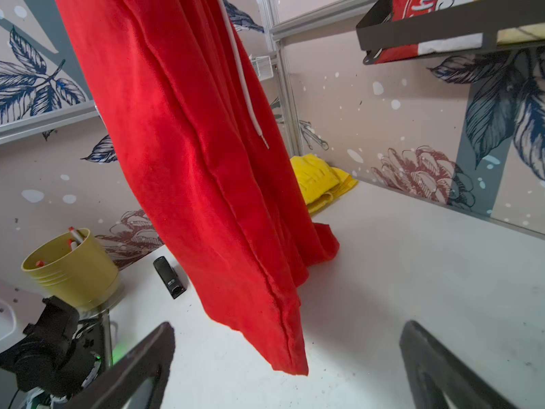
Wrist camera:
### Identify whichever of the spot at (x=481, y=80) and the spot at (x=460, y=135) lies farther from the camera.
the spot at (x=460, y=135)

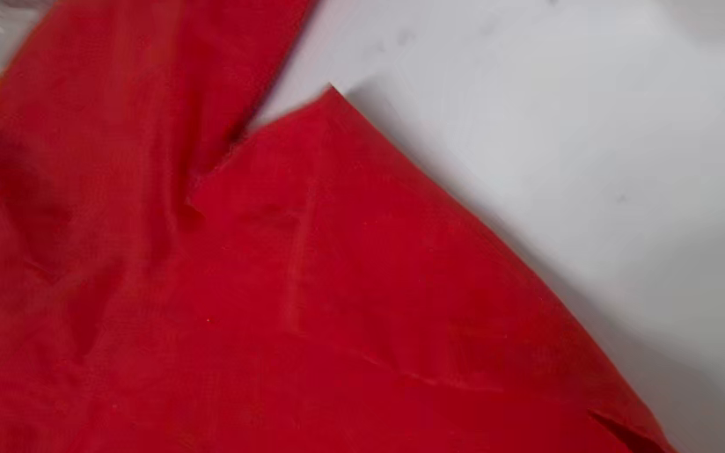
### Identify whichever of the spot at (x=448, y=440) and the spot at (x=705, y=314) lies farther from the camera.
the spot at (x=448, y=440)

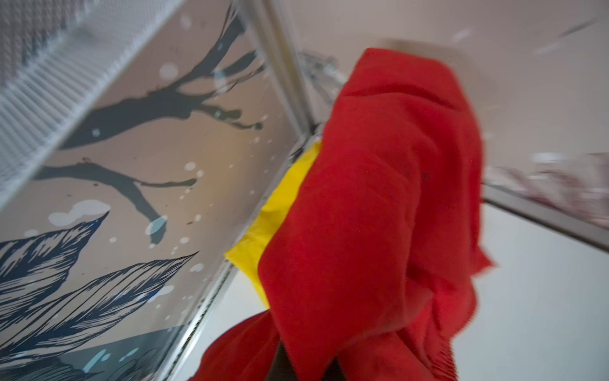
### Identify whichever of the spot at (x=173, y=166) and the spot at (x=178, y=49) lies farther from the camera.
the spot at (x=173, y=166)

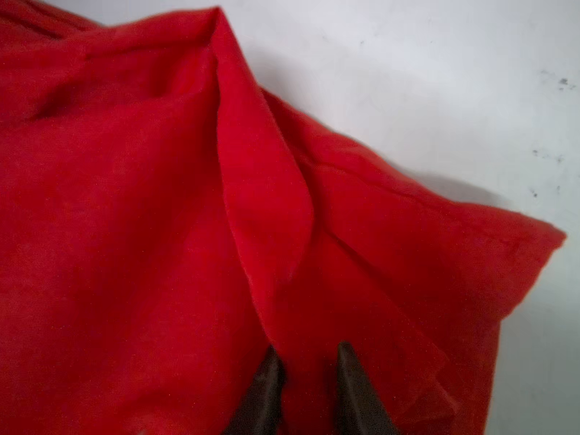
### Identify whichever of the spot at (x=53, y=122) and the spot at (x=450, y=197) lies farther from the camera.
the spot at (x=450, y=197)

